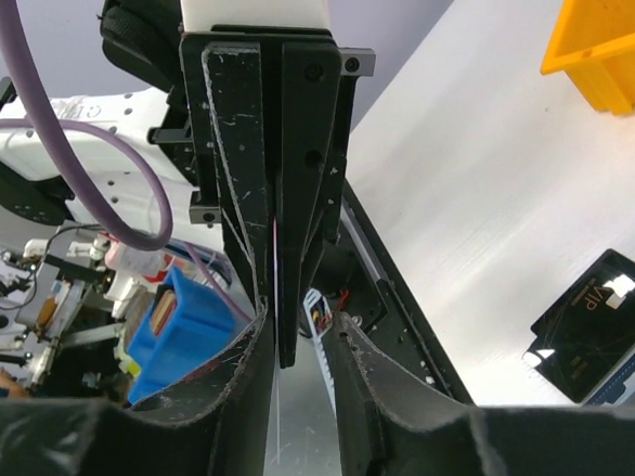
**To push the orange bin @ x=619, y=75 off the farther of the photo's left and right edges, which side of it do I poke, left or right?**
right

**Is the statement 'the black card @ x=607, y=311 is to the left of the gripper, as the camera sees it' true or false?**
false

